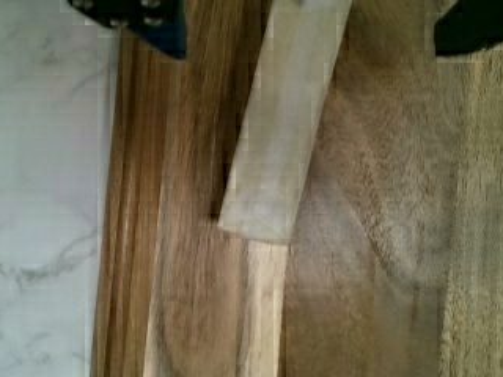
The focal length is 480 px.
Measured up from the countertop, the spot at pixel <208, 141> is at 1.5 centimetres.
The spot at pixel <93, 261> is 0.0 centimetres above the countertop.
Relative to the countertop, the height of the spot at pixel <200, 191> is 1.5 centimetres.
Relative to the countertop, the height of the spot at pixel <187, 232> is 1.5 centimetres.
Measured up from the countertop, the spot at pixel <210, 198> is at 1.5 centimetres.
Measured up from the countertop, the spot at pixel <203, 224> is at 1.5 centimetres.
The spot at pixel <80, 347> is 0.0 centimetres above the countertop.
